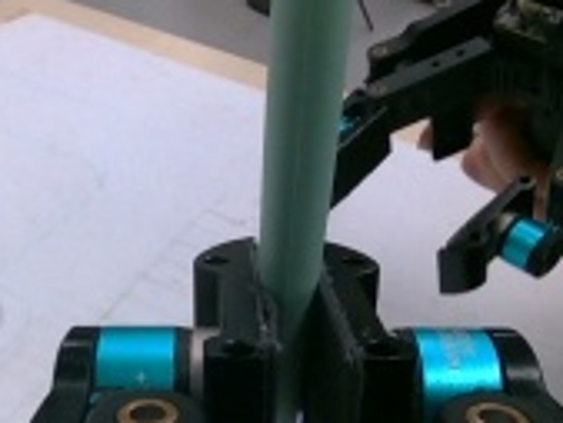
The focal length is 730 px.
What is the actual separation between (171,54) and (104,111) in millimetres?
165

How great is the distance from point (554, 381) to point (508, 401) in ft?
1.098

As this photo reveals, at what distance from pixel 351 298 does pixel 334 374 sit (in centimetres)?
1.2

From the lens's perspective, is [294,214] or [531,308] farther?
[531,308]

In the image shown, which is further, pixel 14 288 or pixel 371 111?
pixel 14 288

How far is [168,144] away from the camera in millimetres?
494

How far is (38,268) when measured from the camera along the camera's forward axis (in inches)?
14.01

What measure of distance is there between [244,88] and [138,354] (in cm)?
53.5

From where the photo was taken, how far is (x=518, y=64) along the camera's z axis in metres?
0.279

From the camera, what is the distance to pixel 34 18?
63.2cm

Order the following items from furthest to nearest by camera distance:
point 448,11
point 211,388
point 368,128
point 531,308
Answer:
1. point 531,308
2. point 448,11
3. point 368,128
4. point 211,388

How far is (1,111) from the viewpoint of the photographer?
0.479 meters

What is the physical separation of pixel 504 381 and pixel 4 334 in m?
0.275

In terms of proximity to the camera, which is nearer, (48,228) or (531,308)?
(48,228)

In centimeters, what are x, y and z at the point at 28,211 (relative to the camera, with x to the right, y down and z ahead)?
(-14.2, 0.0, 39.3)

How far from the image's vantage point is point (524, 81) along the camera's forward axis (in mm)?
281

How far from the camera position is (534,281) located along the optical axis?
45.8 centimetres

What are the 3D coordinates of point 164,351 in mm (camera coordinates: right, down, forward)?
(-14, 16, 83)

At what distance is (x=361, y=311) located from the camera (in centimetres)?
8.8

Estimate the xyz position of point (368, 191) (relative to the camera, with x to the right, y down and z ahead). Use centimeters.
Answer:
(5.8, -1.3, 50.6)

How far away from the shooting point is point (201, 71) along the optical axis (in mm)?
615

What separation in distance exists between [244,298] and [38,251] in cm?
30.2

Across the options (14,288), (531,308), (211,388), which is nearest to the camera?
(211,388)
